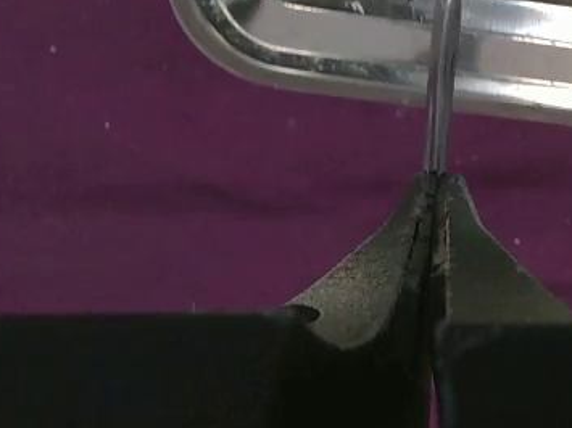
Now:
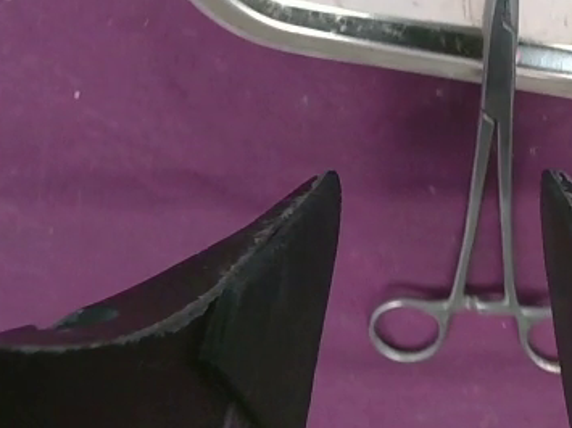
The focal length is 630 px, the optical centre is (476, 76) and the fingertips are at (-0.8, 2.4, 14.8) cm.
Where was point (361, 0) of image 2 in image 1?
[334, 45]
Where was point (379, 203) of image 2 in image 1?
[353, 201]
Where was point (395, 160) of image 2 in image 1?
[365, 167]
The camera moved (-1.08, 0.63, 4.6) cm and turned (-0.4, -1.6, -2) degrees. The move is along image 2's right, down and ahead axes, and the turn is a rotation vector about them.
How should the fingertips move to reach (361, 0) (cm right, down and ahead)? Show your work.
Match in image 1: (334, 45)
Lens distortion: small
With the camera's turn undone = (334, 45) rotated by (0.4, 1.6, 2) degrees = (354, 36)
Disparity in y = 36 - 0 = 36 px
Pixels from centre = 36 - 76 = -40 px
Depth = (focal length * move down - pixels from centre * move ahead) / disparity = (630 * 0.63 - (-40) * 4.6) / 36 = (396.9 - (-184)) / 36 = 580.9 / 36 = 16.1 cm
Right of the camera = (x - centre x) * depth / focal length = (361 - 476) * 16.1 / 630 = -2.9 cm
Down from the camera = (y - centre y) * depth / focal length = (0 - 76) * 16.1 / 630 = -1.9 cm
Offset = (right, down, depth) - fingertips = (-2.9, -1.9, 16.1) - (-0.8, 2.4, 14.8) = (-2.1, -4.3, 1.3) cm
Between the fingers? no
